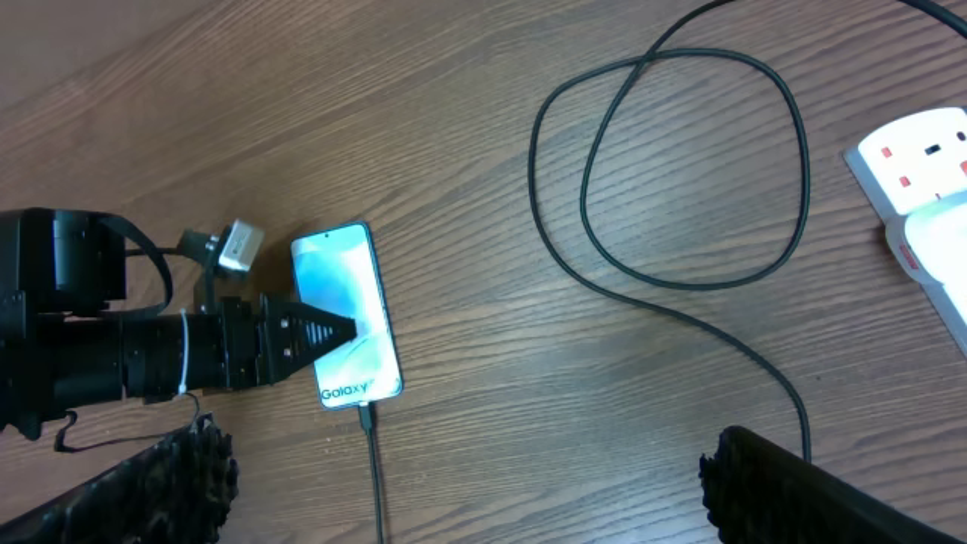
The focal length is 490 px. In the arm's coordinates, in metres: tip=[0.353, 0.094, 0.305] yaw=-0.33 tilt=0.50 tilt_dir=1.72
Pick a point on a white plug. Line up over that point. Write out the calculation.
White plug: pixel (908, 159)
Going straight down, the gripper lands at: (575, 318)
Error right in the picture ~ 0.217 m
Error up in the picture ~ 0.112 m
Picture right, in the arm's axes = (cos(yaw), sin(yaw)) = (cos(-0.33), sin(-0.33)) = (0.946, -0.324)
Picture up, in the arm's axes = (-sin(yaw), cos(yaw)) = (0.324, 0.946)
Move = error right * picture right + error up * picture up = 0.217 * (0.946, -0.324) + 0.112 * (0.324, 0.946) = (0.242, 0.036) m
New position = tip + move = (0.353, 0.094) + (0.242, 0.036) = (0.595, 0.130) m
Distance to move = sqrt(0.242**2 + 0.036**2) = 0.245 m
Lined up before the move (within 0.02 m)? 0.245 >= 0.02, so no
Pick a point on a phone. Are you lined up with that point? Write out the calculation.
Phone: pixel (334, 254)
Going straight down, the gripper lands at: (575, 318)
Error right in the picture ~ -0.216 m
Error up in the picture ~ 0.053 m
Picture right, in the arm's axes = (cos(yaw), sin(yaw)) = (cos(-0.33), sin(-0.33)) = (0.946, -0.324)
Picture up, in the arm's axes = (-sin(yaw), cos(yaw)) = (0.324, 0.946)
Move = error right * picture right + error up * picture up = -0.216 * (0.946, -0.324) + 0.053 * (0.324, 0.946) = (-0.187, 0.120) m
New position = tip + move = (0.353, 0.094) + (-0.187, 0.120) = (0.166, 0.214) m
Distance to move = sqrt((-0.187)**2 + 0.120**2) = 0.222 m
Lined up (within 0.02 m)? 0.222 >= 0.02, so no
